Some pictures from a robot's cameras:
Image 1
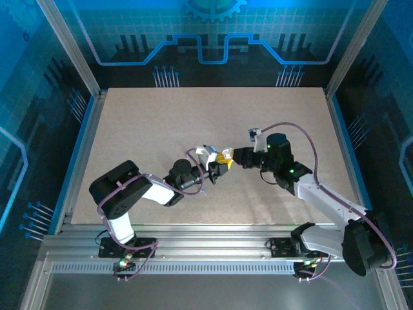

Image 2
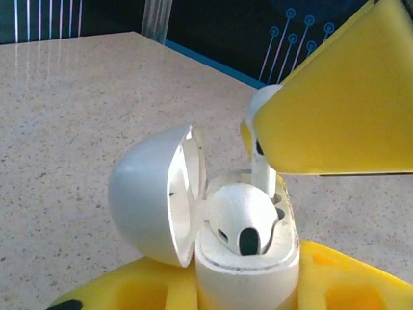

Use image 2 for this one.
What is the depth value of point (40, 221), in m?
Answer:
0.300 meters
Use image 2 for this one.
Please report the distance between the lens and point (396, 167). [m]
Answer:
0.066 meters
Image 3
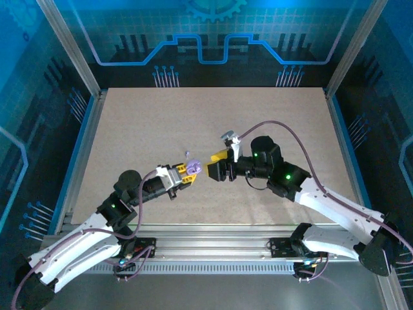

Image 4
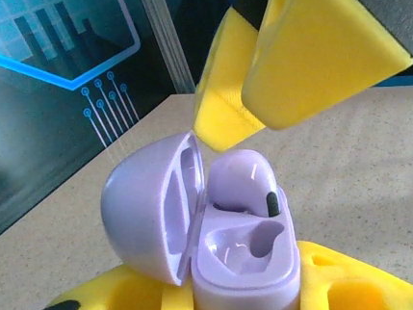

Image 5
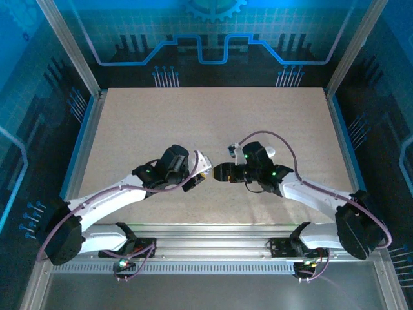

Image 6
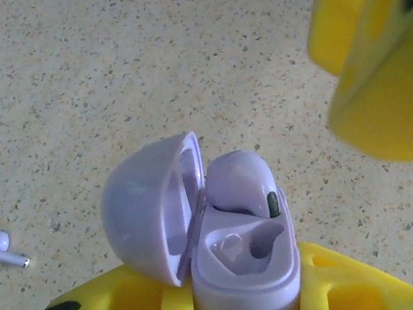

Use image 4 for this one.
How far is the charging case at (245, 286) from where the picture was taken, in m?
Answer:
0.063 meters
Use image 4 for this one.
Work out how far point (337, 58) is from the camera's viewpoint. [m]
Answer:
0.085 meters
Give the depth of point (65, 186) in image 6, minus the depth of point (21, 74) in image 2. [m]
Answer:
-0.234 meters
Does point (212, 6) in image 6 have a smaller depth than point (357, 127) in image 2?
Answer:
No
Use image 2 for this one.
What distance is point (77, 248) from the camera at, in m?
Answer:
0.285 meters
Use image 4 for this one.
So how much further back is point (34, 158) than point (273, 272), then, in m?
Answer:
0.638 meters
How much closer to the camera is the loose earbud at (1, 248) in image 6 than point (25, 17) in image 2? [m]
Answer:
0.321 meters
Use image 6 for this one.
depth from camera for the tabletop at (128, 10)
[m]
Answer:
0.284 meters
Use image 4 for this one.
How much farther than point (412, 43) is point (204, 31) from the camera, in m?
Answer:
0.794 meters
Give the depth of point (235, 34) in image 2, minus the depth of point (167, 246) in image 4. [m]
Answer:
0.627 meters
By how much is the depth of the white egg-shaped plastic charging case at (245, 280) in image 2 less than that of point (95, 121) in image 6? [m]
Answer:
0.201 meters
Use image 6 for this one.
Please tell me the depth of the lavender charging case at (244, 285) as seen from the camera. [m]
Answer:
0.063 meters
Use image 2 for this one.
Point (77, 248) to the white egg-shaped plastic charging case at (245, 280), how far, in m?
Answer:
0.247 meters
